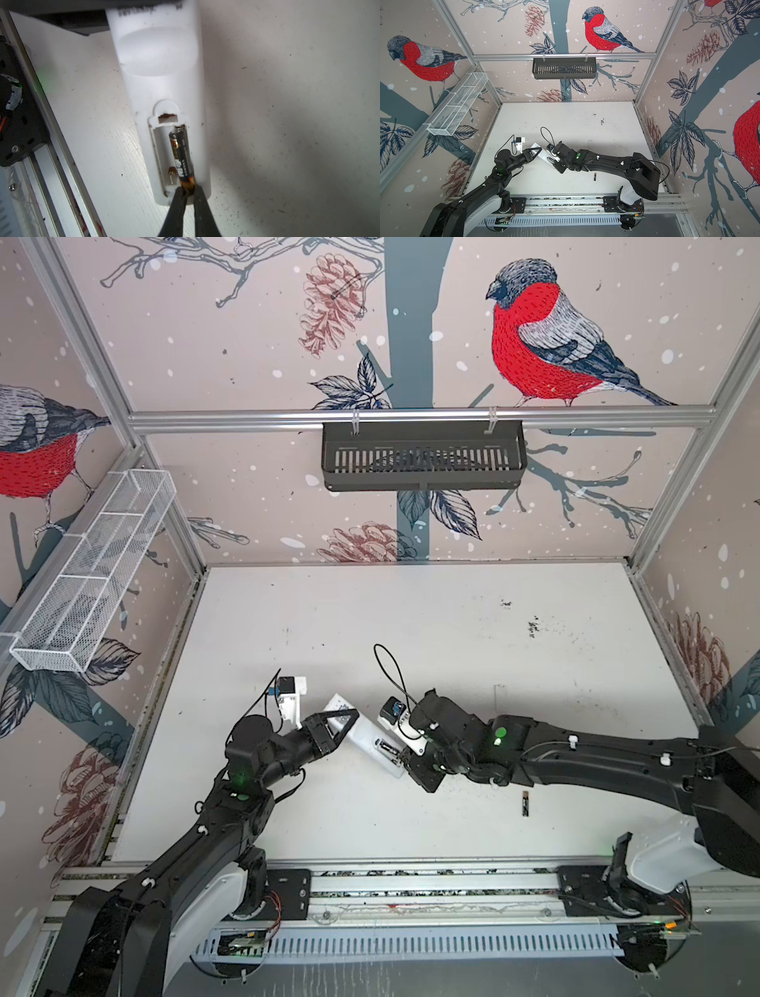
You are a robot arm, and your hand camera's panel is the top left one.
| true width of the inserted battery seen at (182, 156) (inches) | 0.4 |
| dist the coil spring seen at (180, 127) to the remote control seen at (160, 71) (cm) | 3.4 |
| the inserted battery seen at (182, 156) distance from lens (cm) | 8.7 |
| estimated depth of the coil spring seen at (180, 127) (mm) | 87 |
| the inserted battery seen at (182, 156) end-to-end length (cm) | 4.2 |
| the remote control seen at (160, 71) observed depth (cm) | 7.5 |
